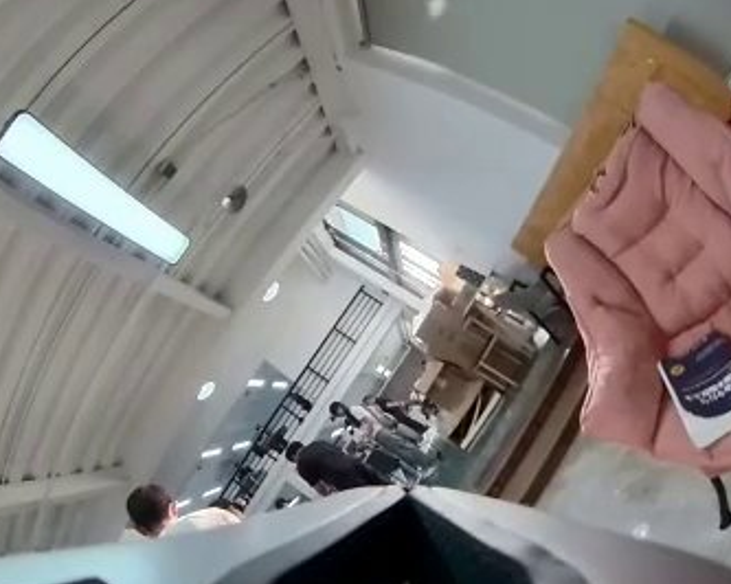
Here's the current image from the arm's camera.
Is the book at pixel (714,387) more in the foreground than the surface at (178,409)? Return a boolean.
True
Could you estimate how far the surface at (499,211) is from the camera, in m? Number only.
2.223
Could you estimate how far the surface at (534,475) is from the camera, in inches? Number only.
57.1
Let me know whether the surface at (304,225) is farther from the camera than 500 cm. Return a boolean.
False
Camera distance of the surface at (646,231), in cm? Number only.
65.7
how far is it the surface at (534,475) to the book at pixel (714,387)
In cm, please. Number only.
137.3
